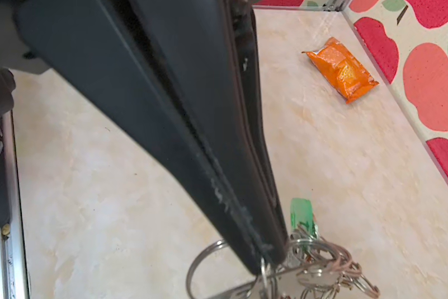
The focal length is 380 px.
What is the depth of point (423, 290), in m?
0.592
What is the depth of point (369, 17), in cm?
92.3
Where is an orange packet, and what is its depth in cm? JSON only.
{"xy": [336, 64], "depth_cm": 74.6}
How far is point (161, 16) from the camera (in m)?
0.080
